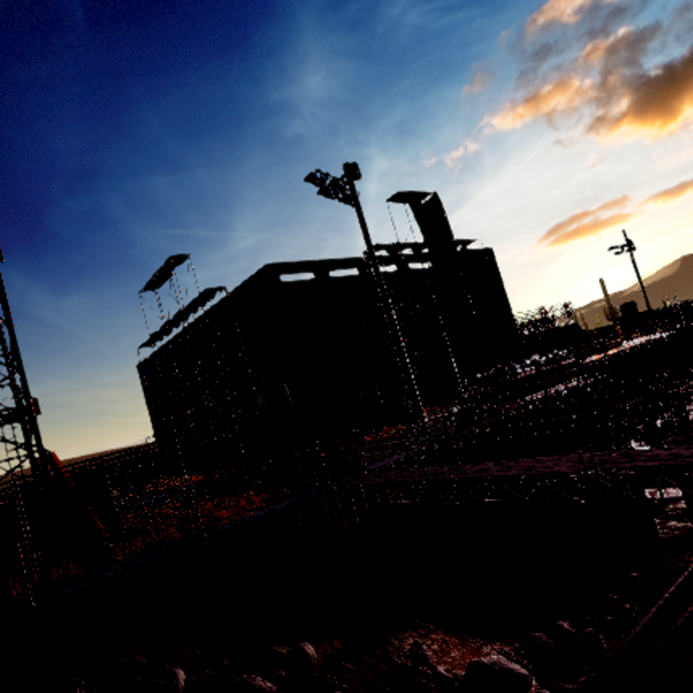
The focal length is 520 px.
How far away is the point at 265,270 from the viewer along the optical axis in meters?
32.1

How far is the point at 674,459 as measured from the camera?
29.3ft

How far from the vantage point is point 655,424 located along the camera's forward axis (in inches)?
1339

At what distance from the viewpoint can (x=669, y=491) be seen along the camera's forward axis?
3094 cm

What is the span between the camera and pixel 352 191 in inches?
827

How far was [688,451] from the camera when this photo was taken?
356 inches

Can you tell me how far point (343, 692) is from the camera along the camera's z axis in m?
11.0

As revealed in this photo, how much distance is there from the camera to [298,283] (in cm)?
3824

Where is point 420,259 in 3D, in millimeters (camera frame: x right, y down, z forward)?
(5087, -6378, 38632)

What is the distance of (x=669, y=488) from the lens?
3192 centimetres
